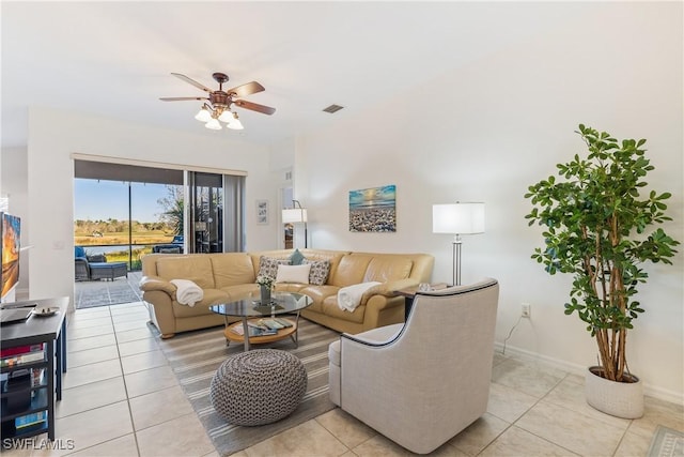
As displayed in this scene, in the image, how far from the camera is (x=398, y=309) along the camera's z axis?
11.0 feet

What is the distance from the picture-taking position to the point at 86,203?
23.8 ft

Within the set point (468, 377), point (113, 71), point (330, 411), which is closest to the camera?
point (468, 377)

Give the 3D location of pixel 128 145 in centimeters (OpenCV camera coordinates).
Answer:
(-334, -131, 493)

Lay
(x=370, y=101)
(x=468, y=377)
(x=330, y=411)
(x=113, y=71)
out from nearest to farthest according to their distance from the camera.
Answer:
1. (x=468, y=377)
2. (x=330, y=411)
3. (x=113, y=71)
4. (x=370, y=101)

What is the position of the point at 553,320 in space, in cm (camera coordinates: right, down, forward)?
(179, 78, 267)

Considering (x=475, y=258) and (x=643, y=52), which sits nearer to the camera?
(x=643, y=52)

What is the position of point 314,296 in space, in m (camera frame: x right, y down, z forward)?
(-0.32, 0.81, 3.72)

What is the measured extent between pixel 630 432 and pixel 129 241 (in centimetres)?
916

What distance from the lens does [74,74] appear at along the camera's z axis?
336cm

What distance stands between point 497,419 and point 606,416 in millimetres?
699

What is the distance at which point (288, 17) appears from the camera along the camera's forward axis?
2477 millimetres

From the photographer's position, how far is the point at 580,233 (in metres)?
2.12

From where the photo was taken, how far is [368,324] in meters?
3.12

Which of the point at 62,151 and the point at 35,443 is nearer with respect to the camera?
the point at 35,443

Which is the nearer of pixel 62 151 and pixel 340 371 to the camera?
pixel 340 371

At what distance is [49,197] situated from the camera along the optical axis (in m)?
4.40

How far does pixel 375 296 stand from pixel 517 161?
5.97 ft

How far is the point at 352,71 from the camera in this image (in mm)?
3352

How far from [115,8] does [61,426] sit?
286 centimetres

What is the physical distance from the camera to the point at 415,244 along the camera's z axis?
383cm

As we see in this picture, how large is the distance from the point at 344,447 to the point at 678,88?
3.11 m

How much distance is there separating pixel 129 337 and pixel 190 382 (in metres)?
1.54
